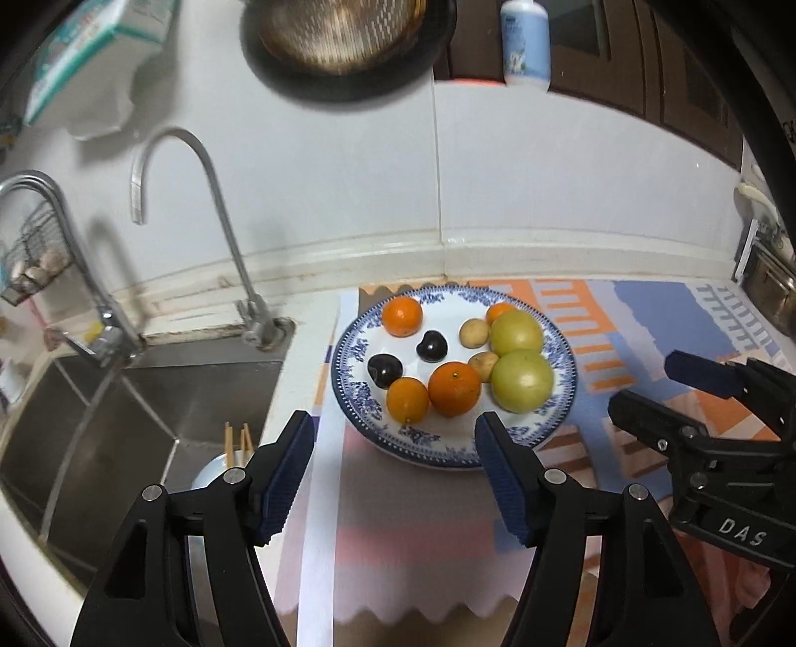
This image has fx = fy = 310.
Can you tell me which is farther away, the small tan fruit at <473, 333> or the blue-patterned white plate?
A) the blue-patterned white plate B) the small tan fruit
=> B
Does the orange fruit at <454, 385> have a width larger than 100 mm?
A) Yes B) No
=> B
